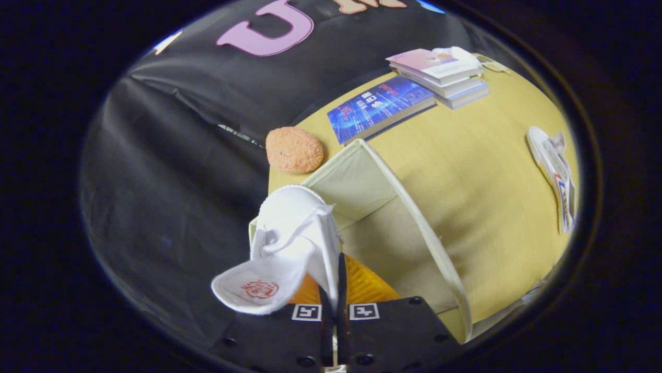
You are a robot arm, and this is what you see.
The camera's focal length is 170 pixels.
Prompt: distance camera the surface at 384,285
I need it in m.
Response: around 0.089 meters

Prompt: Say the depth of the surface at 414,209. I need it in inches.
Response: around 4.0 inches

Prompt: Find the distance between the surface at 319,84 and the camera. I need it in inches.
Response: around 23.1 inches

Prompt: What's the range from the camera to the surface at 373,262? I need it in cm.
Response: around 24.8 centimeters

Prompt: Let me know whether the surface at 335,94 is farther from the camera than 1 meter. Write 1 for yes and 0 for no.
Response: 0

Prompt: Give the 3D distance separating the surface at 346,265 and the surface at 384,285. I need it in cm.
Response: around 3.7 centimeters

